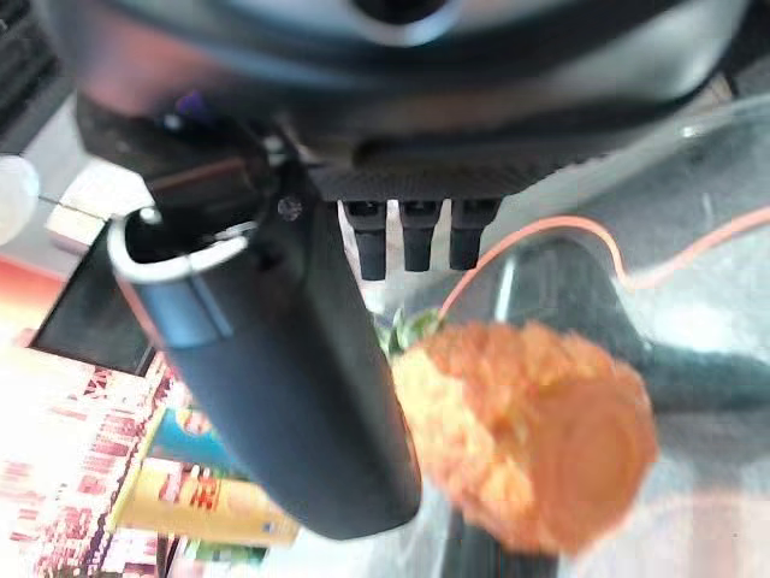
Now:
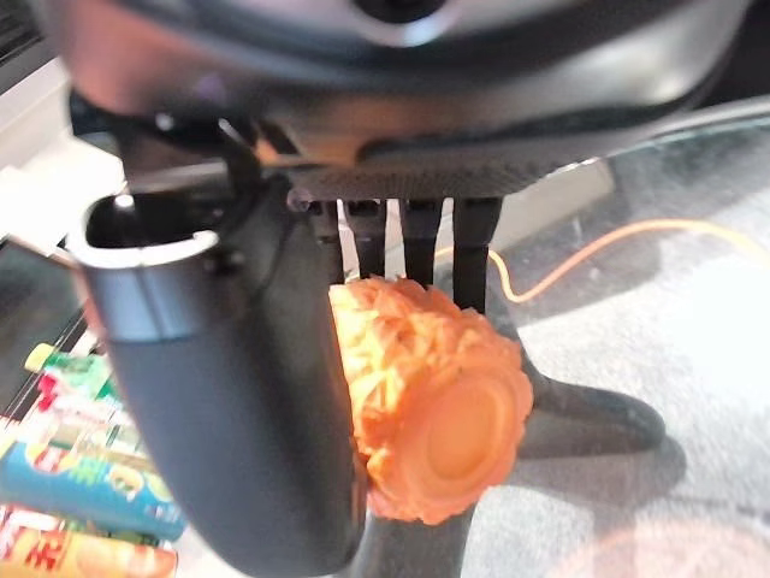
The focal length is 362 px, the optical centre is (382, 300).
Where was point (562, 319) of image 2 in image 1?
[687, 314]
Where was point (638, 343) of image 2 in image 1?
out of view
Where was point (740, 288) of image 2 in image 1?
out of view
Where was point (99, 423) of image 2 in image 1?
hidden
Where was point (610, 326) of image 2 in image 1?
[747, 328]
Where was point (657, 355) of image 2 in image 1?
out of view
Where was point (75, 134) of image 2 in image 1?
on the gripper
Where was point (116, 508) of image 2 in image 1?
hidden
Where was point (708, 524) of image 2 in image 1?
out of view
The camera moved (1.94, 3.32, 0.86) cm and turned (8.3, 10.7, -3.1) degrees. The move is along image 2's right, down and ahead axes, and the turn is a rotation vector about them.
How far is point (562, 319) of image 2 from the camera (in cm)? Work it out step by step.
Match in image 1: (687, 314)
Lens distortion: small
Without the rotation = (687, 314) rotated by (-8.3, -10.7, 3.1) degrees = (588, 375)
Parallax in y = 375 − 319 = 56 px
Pixels from centre = 375 − 300 = 75 px
Depth = (focal length × move down − pixels from centre × move ahead) ÷ parallax = (362 × 3.32 − 75 × 0.86) ÷ 56 = (1201.84 − 64.5) ÷ 56 = 1137.34 ÷ 56 = 20.3 cm
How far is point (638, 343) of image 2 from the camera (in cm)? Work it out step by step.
Match in image 1: out of view, so can't triangulate
Estimated depth ≈ 16.2 cm
